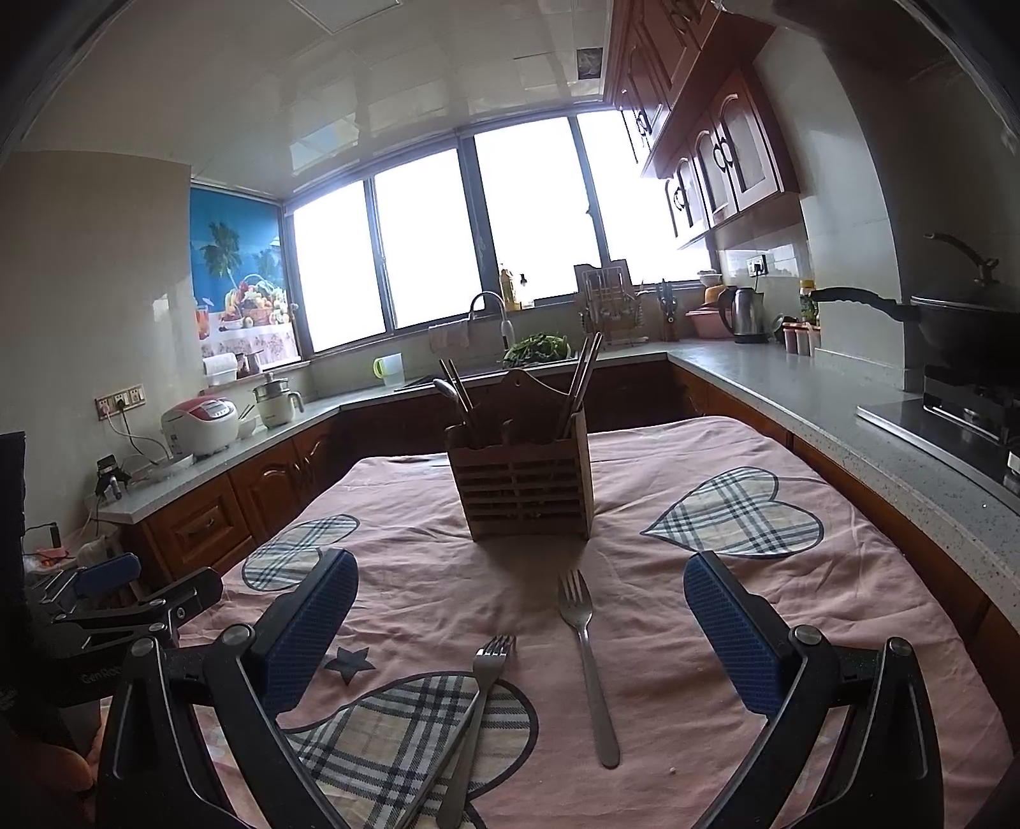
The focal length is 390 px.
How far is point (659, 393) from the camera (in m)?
1.427
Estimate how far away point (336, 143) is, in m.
1.609
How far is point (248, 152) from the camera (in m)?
1.294
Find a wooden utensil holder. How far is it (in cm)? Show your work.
Position in the image: (522, 488)
Endpoints: (458, 489), (590, 473)
Apparent size = √((590 - 458)² + (489 - 473)²) = 133 px
Actual size ≈ 14.8 cm
Distance = focal length · actual size / apparent size = 390 · 14.8 / 133 = 43.4 cm
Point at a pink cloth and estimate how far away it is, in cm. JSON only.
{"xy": [433, 594], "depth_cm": 36.3}
